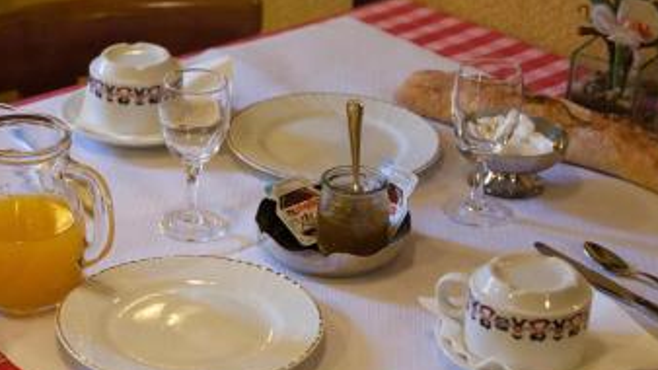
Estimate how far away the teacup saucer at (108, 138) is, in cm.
147.3
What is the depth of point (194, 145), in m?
1.325
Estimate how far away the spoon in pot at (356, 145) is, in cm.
127.8
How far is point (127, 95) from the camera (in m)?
1.470
